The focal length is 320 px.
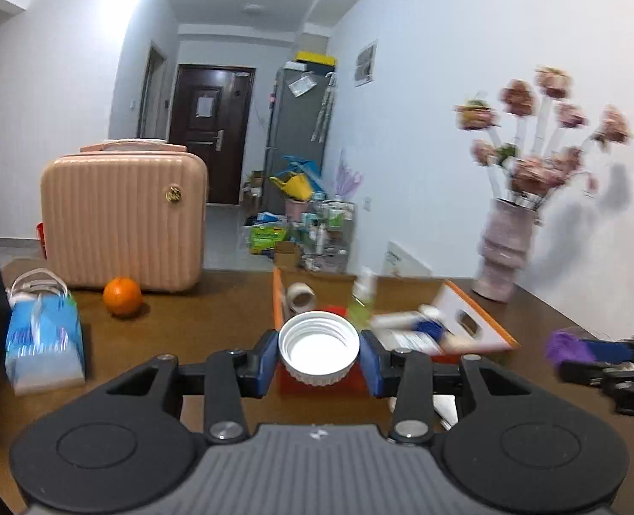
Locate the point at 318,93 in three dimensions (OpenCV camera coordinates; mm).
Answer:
(11, -1600, 2820)

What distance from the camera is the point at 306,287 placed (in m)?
0.523

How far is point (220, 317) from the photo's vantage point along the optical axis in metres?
0.478

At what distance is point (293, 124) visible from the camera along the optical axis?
2875 mm

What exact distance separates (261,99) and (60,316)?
465.0 cm

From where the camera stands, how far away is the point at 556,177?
0.506m

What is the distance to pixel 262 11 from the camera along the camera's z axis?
2977 mm

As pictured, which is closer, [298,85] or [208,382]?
[208,382]

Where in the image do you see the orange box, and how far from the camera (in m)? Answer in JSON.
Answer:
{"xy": [487, 320], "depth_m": 0.440}

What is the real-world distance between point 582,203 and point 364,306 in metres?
0.704

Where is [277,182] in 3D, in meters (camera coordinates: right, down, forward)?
(-0.357, -0.680, 2.820)

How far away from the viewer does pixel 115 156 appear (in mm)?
415

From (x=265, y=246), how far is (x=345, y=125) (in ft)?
4.148

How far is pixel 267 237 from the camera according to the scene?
111.47 inches

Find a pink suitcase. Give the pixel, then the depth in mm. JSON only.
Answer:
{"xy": [124, 222], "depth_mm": 439}

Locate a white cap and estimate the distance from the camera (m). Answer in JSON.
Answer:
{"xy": [318, 346], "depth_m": 0.135}

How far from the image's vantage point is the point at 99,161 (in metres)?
0.397

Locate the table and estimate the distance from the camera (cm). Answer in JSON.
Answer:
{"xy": [194, 316], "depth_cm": 46.8}

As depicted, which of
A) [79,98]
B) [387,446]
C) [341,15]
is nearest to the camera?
[387,446]

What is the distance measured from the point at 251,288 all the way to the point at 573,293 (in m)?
0.809

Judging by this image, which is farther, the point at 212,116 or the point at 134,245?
the point at 212,116
